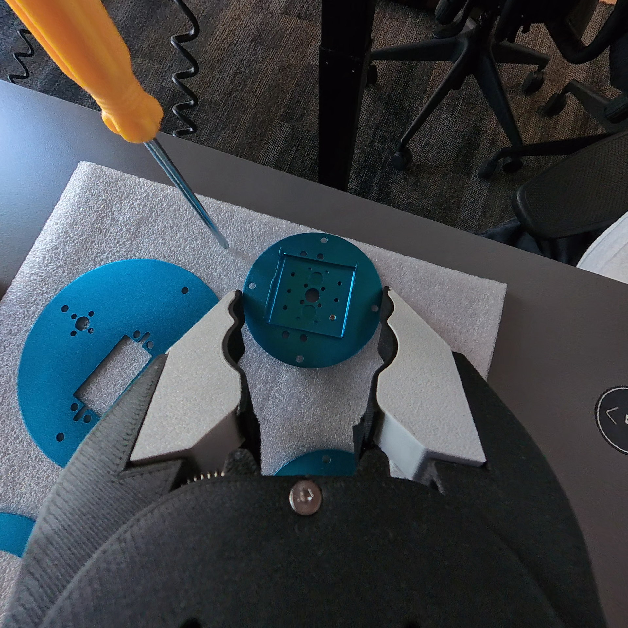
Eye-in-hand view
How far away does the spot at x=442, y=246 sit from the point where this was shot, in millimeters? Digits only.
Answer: 162
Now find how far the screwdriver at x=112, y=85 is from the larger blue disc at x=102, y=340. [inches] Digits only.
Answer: 5.1
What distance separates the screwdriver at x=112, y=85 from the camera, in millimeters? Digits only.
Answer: 71
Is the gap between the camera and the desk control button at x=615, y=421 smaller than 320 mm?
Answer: yes
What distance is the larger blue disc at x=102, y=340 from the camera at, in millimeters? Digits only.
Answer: 151
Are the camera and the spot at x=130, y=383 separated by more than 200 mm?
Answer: no
